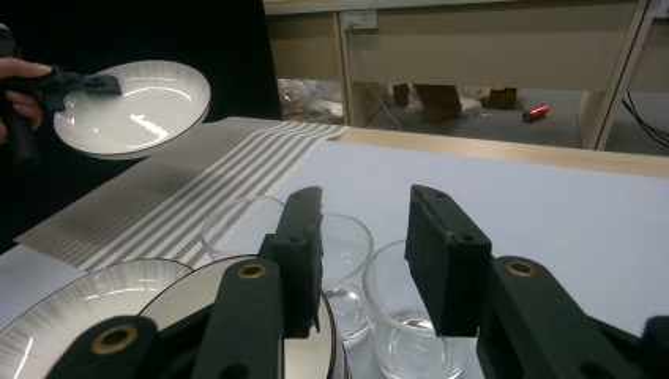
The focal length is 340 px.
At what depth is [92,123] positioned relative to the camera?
428mm

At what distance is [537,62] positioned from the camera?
4.739 feet

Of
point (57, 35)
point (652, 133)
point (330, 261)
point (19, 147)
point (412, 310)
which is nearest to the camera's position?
point (412, 310)

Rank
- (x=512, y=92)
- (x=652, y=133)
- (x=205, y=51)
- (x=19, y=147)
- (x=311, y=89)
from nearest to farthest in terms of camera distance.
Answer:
(x=19, y=147), (x=205, y=51), (x=652, y=133), (x=512, y=92), (x=311, y=89)

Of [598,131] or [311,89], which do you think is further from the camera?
[311,89]

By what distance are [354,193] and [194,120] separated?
0.217 metres

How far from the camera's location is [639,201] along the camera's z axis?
365 mm

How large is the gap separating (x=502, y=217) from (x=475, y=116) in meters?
1.907

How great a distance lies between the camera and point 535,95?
2.223 metres

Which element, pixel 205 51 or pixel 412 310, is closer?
pixel 412 310

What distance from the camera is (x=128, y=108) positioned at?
18.07 inches

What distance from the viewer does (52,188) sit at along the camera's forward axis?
1.963ft

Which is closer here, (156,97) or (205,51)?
(156,97)

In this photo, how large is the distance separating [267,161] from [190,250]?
0.196 meters

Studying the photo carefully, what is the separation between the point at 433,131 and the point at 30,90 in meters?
1.859

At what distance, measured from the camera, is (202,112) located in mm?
429

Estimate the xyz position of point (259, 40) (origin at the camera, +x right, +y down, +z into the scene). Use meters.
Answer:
(-0.317, -0.634, 1.449)

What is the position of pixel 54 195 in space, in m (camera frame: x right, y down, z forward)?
(-0.494, 0.009, 0.600)

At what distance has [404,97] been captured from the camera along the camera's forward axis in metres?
2.327

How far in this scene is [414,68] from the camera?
1686 millimetres

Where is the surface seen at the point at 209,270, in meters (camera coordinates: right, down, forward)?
(-0.071, 0.046, 0.194)

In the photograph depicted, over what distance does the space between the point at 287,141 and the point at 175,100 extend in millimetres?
188

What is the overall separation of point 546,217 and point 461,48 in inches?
54.71
